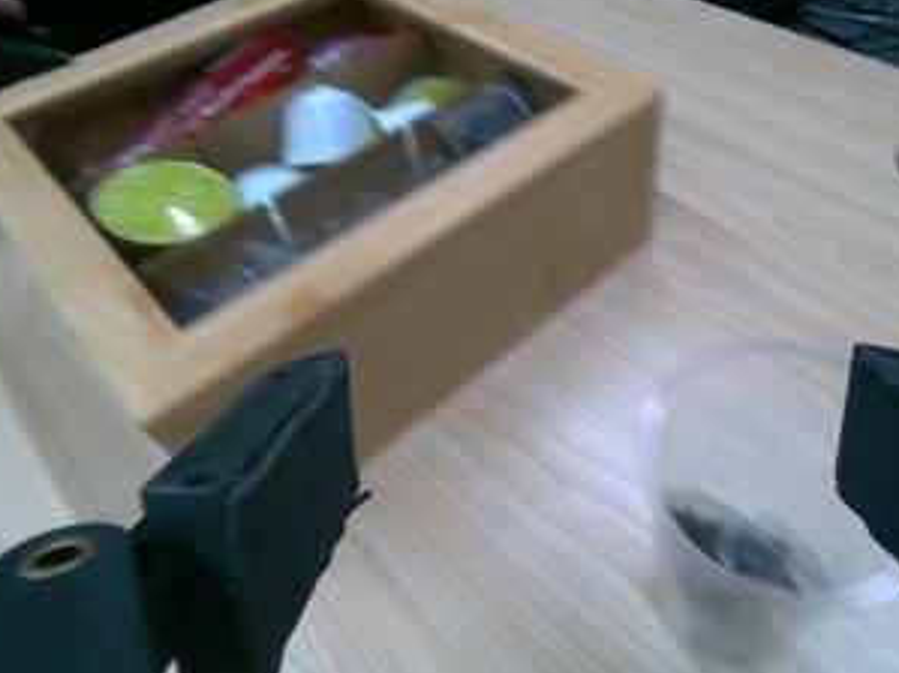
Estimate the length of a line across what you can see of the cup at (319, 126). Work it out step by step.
Physical size ≈ 4.2 cm
Opposite edges: (284, 126), (374, 126)
Size in pixels = 374 - 284 = 90 px
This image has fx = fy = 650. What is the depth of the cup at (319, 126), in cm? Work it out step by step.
Depth = focal length × physical size / size in pixels = 650 × 4.2 / 90 = 30.3 cm
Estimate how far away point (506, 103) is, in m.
0.294
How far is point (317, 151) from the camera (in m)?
0.294
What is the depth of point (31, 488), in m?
0.267
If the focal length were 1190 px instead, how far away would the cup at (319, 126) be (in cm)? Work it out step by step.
Depth = focal length × physical size / size in pixels = 1190 × 4.2 / 90 = 55.5 cm
